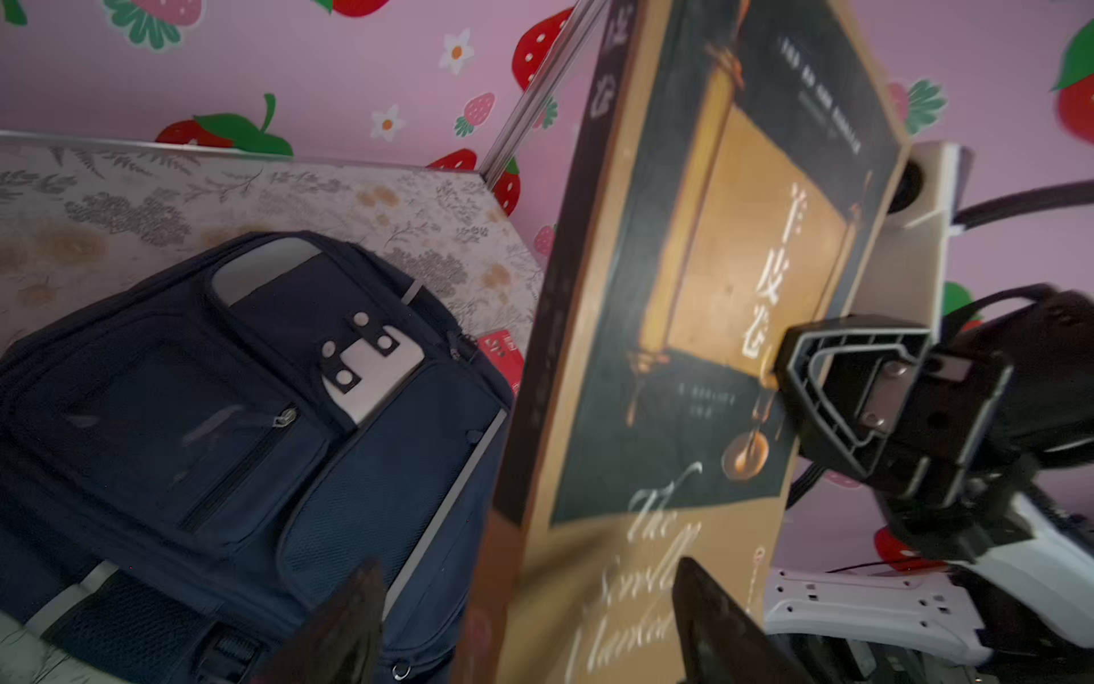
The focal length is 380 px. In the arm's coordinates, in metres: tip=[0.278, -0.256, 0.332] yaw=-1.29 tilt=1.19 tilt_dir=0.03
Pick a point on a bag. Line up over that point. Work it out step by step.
Bag: pixel (252, 421)
Spot straight below the gripper: (326, 641)
Error right in the image ≈ -0.097 m
Error up in the image ≈ 0.135 m
Image right, in the arm's axes = (cos(yaw), sin(yaw)) = (cos(-1.29), sin(-1.29)) = (0.277, -0.961)
Image up, in the arm's axes = (-sin(yaw), cos(yaw)) = (0.961, 0.277)
Move = error right × image right + error up × image up = -0.097 × (0.277, -0.961) + 0.135 × (0.961, 0.277) = (0.103, 0.131) m
New position = tip + move = (0.278, -0.256) + (0.103, 0.131) = (0.381, -0.125) m
Length of the move = √(0.103² + 0.131²) = 0.167 m
Lined up before moving (within 0.02 m)? 0.167 ≥ 0.02, so no
